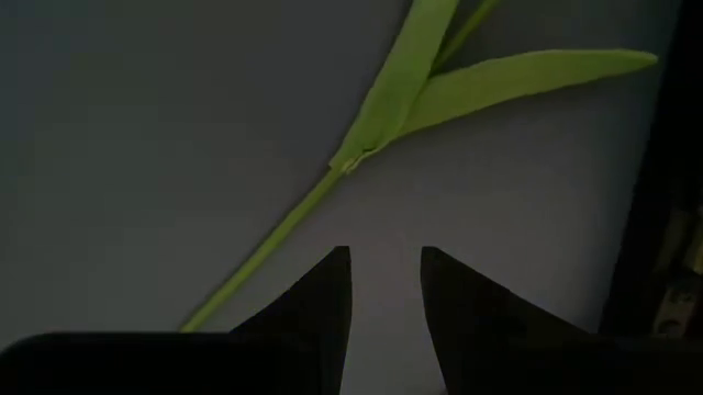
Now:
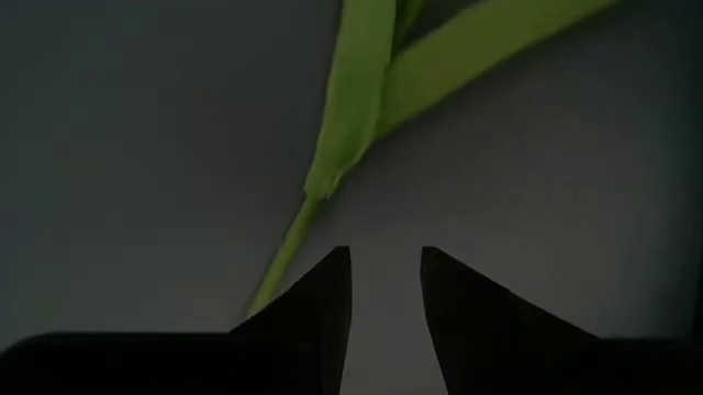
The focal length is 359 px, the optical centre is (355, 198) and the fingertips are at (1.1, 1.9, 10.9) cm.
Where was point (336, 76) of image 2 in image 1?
[379, 83]
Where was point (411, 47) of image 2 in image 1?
[443, 75]
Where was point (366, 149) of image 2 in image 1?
[386, 144]
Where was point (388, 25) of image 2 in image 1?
[434, 49]
